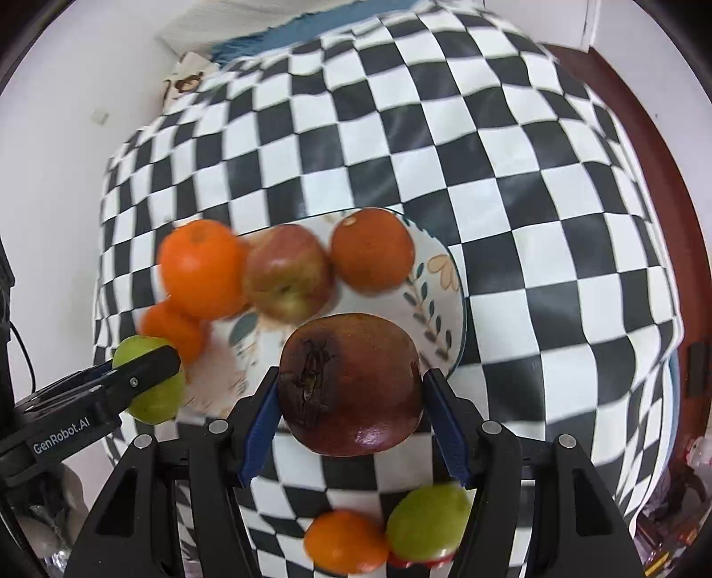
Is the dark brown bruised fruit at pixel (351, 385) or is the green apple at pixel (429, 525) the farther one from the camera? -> green apple
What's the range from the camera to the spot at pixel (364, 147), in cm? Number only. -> 20.7
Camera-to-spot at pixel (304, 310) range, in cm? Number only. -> 17.8
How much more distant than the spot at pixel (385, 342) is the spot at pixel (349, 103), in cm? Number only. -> 10.3
